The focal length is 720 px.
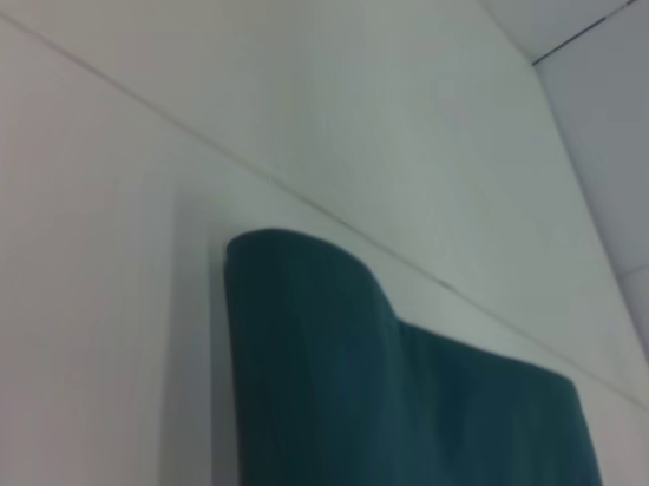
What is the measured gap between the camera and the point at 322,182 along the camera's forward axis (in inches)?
16.79

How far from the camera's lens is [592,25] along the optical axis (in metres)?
1.065

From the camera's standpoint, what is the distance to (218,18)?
1.377 ft

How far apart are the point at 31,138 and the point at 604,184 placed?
34.07 inches

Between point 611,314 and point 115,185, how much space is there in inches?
26.60

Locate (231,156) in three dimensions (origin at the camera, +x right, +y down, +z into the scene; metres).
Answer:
(-0.047, -0.044, 0.365)

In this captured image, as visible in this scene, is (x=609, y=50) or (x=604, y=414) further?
(x=609, y=50)

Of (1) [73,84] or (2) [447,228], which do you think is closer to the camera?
(1) [73,84]

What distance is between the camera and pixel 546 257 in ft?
2.352

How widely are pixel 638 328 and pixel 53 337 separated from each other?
0.802 meters

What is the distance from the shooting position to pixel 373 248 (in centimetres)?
43.7

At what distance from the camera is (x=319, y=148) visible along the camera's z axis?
0.442 meters

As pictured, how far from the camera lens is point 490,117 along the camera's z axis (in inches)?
30.94

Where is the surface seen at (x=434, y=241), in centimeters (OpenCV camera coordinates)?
(7.9, -0.1, 51.6)

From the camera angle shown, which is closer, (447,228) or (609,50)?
(447,228)

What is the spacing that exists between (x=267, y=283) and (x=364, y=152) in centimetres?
22.2

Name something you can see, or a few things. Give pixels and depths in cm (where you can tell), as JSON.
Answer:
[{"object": "desk", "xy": [82, 312], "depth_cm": 24.9}, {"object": "blue shirt", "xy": [402, 416]}]

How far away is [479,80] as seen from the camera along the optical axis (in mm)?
821
